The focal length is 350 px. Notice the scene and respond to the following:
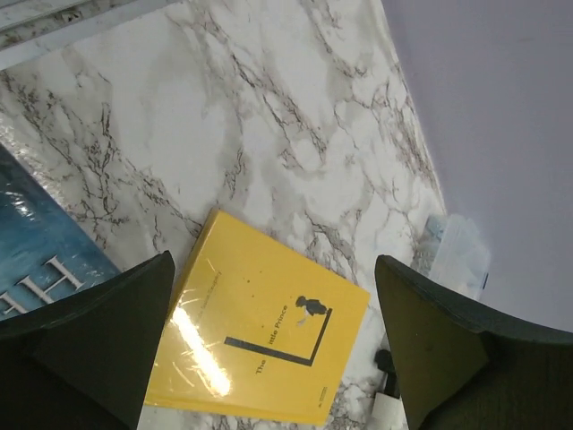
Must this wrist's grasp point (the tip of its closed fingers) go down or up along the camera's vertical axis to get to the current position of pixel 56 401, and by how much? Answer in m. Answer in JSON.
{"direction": "down", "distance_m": 0.021}

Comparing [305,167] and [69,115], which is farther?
[305,167]

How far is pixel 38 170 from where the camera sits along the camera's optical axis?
0.704ft

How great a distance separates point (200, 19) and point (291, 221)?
190 mm

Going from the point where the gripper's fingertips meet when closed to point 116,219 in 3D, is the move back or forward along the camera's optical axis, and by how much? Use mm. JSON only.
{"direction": "forward", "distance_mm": 96}

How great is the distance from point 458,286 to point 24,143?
0.53 metres

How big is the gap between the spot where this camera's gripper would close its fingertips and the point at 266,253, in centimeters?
16.7

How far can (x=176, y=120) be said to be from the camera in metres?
0.27

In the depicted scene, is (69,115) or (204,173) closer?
(69,115)

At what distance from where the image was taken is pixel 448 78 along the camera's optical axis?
1.329 ft

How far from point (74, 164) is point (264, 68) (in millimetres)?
179

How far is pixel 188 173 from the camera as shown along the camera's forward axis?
277mm

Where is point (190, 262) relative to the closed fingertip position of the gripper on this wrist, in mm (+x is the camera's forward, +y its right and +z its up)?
(127, -72, -15)

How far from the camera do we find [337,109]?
38.0 cm

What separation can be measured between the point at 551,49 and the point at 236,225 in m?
0.34

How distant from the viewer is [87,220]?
23.3 centimetres

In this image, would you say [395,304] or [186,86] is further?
[186,86]

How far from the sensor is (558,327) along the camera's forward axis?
529mm

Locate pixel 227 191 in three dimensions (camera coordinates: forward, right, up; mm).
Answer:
(300, -53, 24)

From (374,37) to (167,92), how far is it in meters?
0.27

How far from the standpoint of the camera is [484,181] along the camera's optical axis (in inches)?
18.08

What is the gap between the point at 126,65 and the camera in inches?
9.58

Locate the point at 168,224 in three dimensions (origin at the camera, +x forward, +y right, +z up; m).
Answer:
(0.269, -0.093, -0.004)

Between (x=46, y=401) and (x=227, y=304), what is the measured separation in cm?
22.1

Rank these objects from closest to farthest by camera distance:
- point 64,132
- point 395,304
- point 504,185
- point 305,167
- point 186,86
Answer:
point 395,304, point 64,132, point 186,86, point 305,167, point 504,185

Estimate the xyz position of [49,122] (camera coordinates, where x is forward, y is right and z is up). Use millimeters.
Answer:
(217, -150, 61)

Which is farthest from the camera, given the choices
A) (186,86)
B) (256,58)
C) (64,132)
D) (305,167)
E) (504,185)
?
(504,185)
